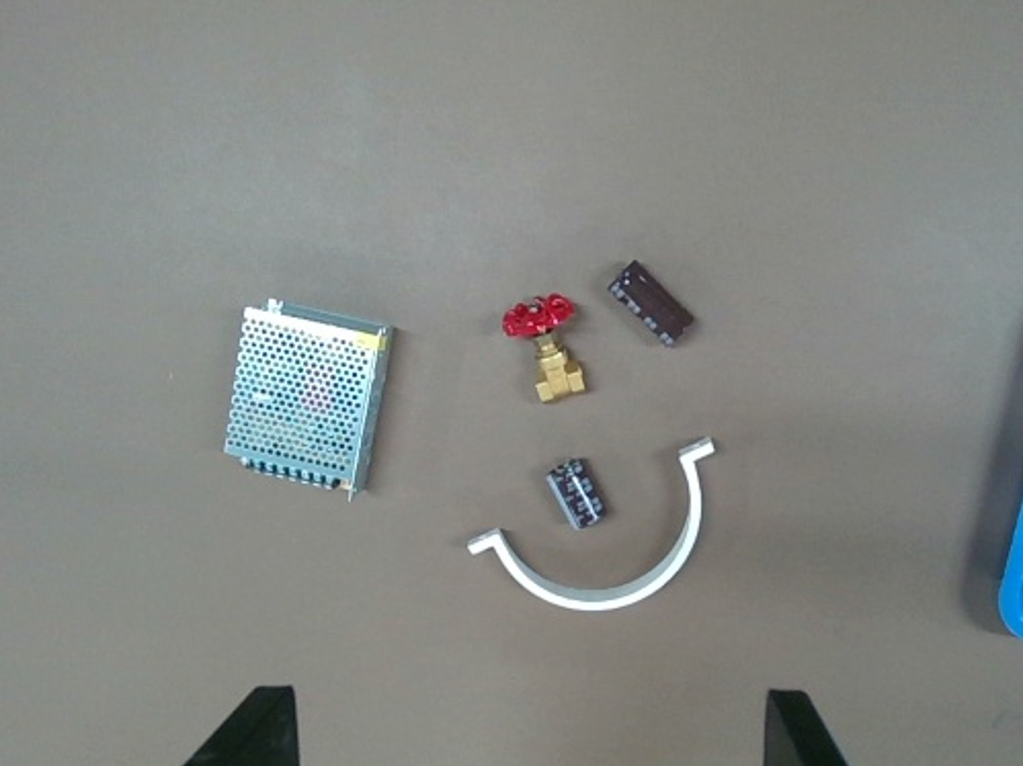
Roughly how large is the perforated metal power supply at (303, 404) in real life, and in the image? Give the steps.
Actual size ≈ 12.4 cm
Opposite edges: (290, 477), (321, 312)
Size in pixels = √((321 - 290)² + (477 - 312)²) = 168 px
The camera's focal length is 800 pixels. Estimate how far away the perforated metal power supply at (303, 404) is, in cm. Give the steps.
Depth = focal length × actual size / size in pixels = 800 × 12.4 / 168 = 59.0 cm
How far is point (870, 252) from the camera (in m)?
0.58
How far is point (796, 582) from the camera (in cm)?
61.8
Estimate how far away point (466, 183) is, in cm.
58.0
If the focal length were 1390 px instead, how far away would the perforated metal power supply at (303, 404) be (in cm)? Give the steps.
Depth = focal length × actual size / size in pixels = 1390 × 12.4 / 168 = 102.6 cm
